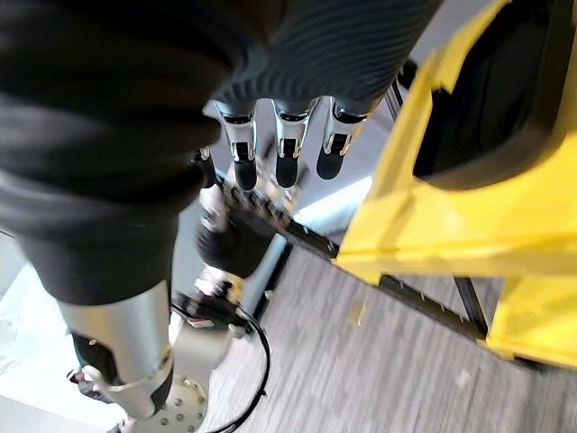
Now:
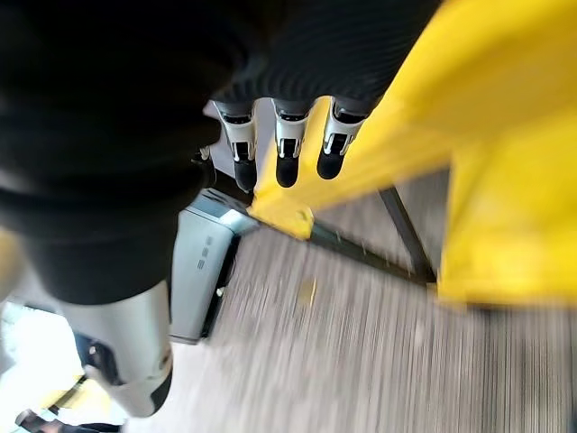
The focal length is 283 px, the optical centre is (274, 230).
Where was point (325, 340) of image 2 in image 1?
[368, 362]
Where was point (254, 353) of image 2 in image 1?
[296, 359]
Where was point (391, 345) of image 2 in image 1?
[434, 380]
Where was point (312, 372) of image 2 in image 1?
[351, 388]
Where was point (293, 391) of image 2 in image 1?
[330, 403]
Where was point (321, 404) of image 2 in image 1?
[356, 420]
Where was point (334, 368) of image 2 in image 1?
[373, 390]
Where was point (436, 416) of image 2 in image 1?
out of view
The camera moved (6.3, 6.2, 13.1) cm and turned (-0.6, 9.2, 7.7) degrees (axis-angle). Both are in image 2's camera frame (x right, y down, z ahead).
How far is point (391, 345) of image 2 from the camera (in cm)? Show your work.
Same point in image 1: (434, 380)
Lens distortion: small
With the camera's turn undone = (434, 380) rotated by (0.6, -9.2, -7.7) degrees = (394, 347)
Disparity in x = 394 - 391 = 3 px, too small to triangulate
Depth ≈ 93.1 cm
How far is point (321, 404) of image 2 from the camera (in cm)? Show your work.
Same point in image 1: (356, 420)
Lens distortion: small
With the camera's turn undone = (356, 420) rotated by (0.6, -9.2, -7.7) degrees = (331, 399)
Disparity in x = 331 - 321 = 10 px
Pixels from centre = 331 - 274 = 57 px
Depth = (focal length · move right - pixels from centre · move ahead) / disparity = (283 · 6.3 - 57 · 13.1) / 10 = (1782.9 - 746.7) / 10 = 1036.2 / 10 = 103.6 cm
